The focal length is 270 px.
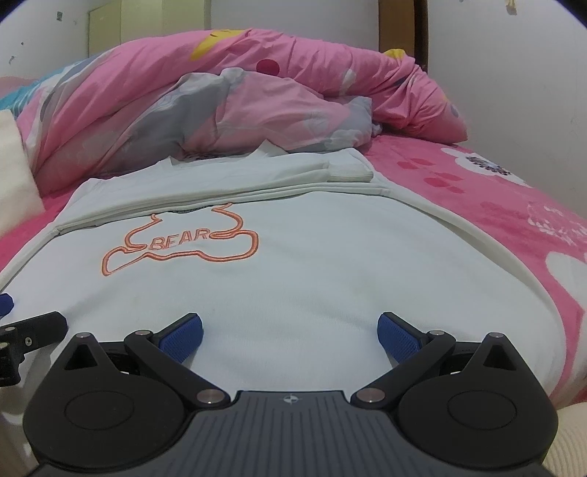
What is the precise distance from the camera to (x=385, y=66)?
1.899 ft

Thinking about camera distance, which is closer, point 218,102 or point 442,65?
point 218,102

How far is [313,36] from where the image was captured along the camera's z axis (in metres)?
1.998

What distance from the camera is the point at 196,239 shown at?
0.689 feet

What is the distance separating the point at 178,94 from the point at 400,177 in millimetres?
407

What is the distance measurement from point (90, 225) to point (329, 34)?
108.56 inches

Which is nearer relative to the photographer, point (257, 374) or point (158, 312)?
point (257, 374)

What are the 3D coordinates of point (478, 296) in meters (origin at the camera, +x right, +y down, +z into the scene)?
(0.128, 0.031, 0.154)

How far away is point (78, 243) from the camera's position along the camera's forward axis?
221mm

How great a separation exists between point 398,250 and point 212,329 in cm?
14.3

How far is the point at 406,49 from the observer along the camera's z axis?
160.3cm

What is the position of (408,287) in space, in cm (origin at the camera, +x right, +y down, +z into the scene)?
(7.6, 2.3, 16.5)

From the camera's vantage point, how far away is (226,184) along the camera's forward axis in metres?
0.291

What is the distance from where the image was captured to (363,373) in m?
0.120

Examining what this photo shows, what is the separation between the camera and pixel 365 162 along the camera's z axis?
391 millimetres

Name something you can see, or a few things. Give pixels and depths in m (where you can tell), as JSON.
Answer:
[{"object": "pink bedsheet", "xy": [477, 205], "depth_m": 0.295}, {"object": "white wall", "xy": [514, 73]}]

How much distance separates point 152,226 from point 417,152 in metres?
0.558

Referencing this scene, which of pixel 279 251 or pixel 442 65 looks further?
pixel 442 65
